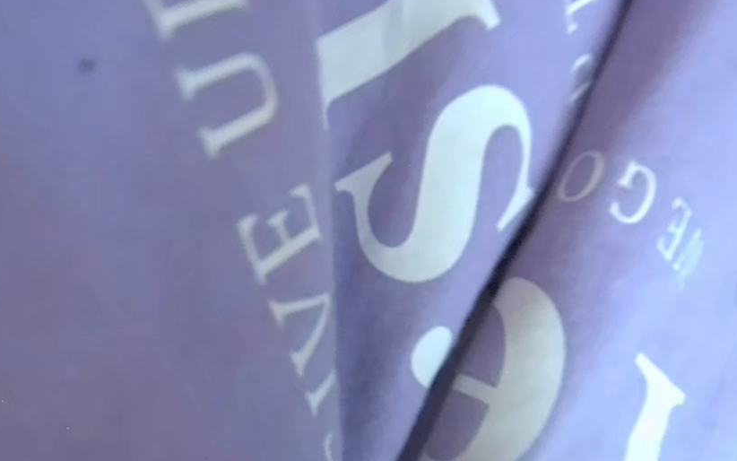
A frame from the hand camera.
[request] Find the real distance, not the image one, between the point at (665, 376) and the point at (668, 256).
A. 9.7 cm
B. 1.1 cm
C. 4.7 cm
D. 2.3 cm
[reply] D.
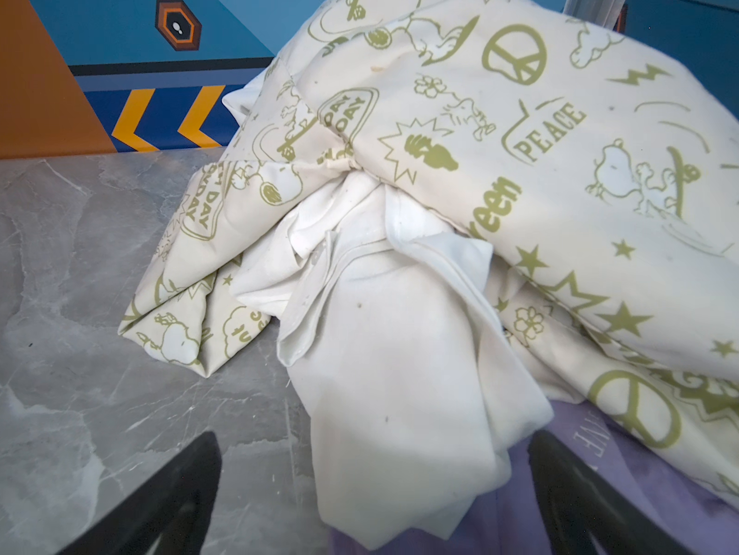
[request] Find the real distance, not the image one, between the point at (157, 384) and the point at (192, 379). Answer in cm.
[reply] 2.1 cm
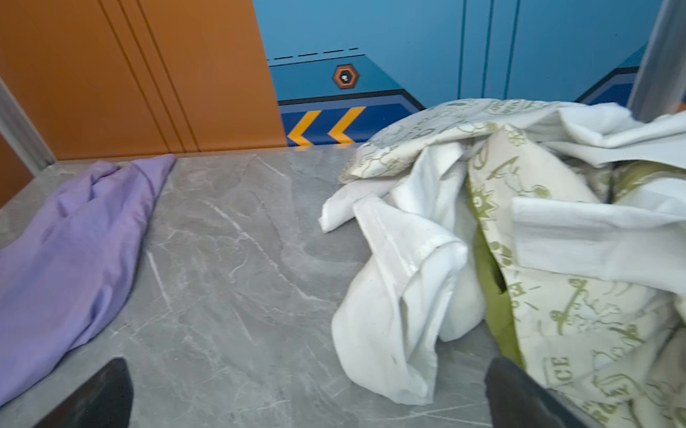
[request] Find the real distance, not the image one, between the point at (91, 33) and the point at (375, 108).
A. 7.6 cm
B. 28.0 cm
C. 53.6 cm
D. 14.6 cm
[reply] C.
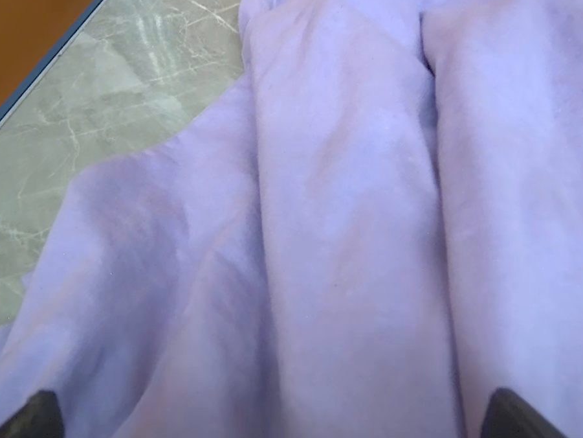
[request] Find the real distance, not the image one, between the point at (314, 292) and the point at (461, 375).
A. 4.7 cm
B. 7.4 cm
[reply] A.
